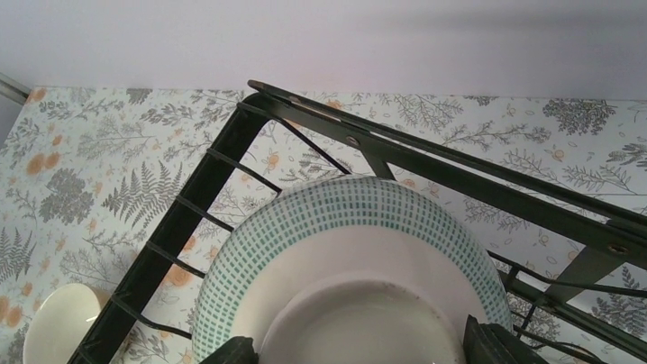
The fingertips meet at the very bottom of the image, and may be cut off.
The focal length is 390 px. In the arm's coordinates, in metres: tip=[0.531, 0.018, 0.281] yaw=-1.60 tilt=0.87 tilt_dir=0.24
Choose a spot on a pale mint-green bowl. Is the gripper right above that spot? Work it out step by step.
Pale mint-green bowl: pixel (342, 222)
Where the gripper would land: (358, 357)
Gap right in the picture ~ -0.003 m
Gap up in the picture ~ 0.035 m
Picture right, in the arm's axes = (cos(yaw), sin(yaw)) = (cos(-1.60), sin(-1.60)) = (-0.029, -1.000)
Picture up, in the arm's axes = (-sin(yaw), cos(yaw)) = (1.000, -0.029)
Move = gap right * picture right + gap up * picture up = -0.003 * (-0.029, -1.000) + 0.035 * (1.000, -0.029) = (0.035, 0.002) m
Goal = tip + move = (0.531, 0.018) + (0.035, 0.002) = (0.566, 0.020) m
Length of the move = sqrt(0.035**2 + 0.002**2) = 0.035 m
Lined up (within 0.02 m)? 0.035 >= 0.02, so no
